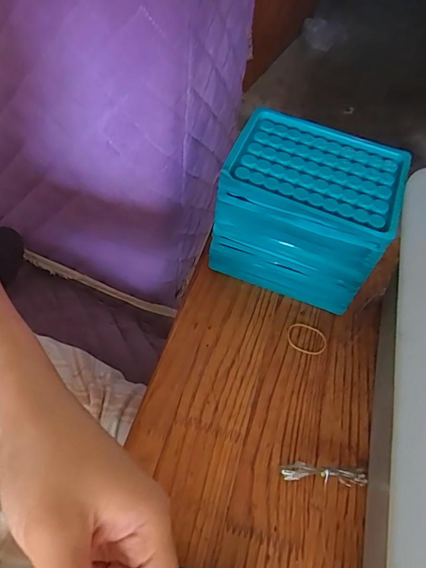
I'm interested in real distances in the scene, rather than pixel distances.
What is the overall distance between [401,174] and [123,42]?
8.74 inches

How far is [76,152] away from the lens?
0.36 meters

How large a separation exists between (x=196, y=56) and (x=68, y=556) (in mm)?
308

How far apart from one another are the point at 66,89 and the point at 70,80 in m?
0.01

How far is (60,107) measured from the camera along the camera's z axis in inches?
13.29

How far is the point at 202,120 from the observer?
0.36m

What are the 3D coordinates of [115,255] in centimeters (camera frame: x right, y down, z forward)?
(-10.4, -3.0, 44.5)

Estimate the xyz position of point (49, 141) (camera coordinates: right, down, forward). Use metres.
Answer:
(-0.144, -0.125, 0.366)

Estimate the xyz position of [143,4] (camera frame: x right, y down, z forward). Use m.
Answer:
(-0.044, -0.178, 0.265)

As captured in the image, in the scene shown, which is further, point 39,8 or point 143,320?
point 143,320

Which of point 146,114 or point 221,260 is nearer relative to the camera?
point 146,114

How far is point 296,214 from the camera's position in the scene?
30.0 cm

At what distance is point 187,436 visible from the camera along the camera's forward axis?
0.31 metres

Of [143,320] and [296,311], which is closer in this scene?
[296,311]

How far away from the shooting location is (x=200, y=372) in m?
0.34

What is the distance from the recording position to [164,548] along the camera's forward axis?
168 millimetres

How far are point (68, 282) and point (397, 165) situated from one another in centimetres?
37.0

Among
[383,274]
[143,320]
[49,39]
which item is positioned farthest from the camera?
[143,320]

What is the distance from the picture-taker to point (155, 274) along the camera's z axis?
0.46 meters

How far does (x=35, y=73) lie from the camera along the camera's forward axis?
12.76 inches

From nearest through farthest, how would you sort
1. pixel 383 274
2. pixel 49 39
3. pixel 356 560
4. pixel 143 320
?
1. pixel 356 560
2. pixel 49 39
3. pixel 383 274
4. pixel 143 320

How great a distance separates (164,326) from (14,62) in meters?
0.30

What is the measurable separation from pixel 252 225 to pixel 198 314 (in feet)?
0.31
